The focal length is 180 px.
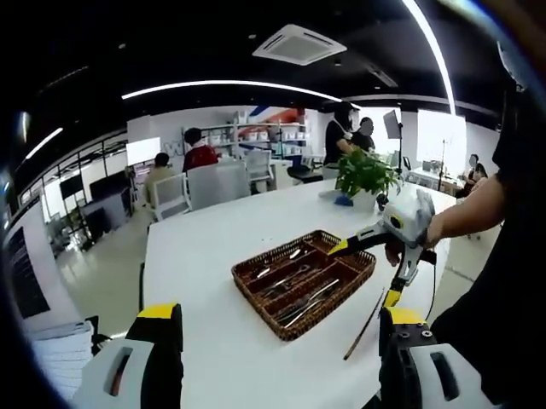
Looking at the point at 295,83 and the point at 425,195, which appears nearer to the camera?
the point at 425,195

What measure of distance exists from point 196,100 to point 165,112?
34.62 inches

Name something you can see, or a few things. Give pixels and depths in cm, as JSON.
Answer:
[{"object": "wicker tray", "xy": [300, 311], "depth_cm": 37.6}, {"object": "potted plant", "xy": [365, 175], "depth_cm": 79.6}]

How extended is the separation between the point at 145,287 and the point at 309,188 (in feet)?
3.99

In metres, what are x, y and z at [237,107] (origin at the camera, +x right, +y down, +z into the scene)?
(-1.247, -3.103, 4.156)

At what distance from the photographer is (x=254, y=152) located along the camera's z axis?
2.91 metres

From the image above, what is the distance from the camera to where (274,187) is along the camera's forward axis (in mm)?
3233

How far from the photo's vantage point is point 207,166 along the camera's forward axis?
1181 millimetres

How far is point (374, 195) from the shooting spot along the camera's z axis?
884mm

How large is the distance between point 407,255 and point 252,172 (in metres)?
2.99

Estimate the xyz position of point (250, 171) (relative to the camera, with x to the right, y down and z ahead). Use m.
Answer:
(-0.557, -0.831, 2.990)

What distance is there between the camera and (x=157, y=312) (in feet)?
0.25

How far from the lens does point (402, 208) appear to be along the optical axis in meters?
0.22

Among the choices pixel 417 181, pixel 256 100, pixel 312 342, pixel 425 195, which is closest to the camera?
pixel 425 195

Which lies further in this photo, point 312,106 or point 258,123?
point 312,106

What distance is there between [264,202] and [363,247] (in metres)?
0.83

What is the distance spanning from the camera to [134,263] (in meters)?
1.68

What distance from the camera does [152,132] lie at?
328.3 cm
